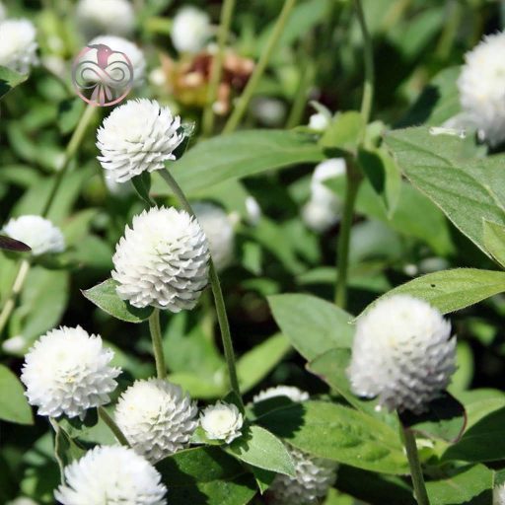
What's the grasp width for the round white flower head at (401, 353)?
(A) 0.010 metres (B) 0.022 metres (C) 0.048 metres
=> (B) 0.022 metres
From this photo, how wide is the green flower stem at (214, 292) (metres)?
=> 0.002 metres
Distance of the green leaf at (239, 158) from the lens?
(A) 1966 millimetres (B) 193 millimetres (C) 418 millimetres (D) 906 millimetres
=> (C) 418 millimetres
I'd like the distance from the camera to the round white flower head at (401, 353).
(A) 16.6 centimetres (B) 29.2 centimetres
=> (B) 29.2 centimetres
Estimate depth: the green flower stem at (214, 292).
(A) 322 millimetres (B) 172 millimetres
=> (A) 322 millimetres
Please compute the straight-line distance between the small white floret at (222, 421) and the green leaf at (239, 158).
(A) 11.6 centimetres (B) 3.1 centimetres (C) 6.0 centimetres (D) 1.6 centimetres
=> (A) 11.6 centimetres
